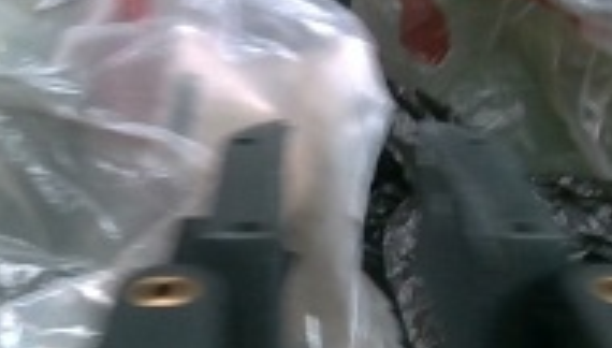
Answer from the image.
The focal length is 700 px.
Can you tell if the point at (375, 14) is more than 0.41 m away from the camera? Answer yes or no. No
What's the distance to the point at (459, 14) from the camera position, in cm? 17.1 cm
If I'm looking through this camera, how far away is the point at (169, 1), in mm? 134 mm
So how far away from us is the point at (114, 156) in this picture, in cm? 12.4 cm
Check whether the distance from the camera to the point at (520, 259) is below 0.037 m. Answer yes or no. No
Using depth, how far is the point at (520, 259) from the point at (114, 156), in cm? 7.6 cm
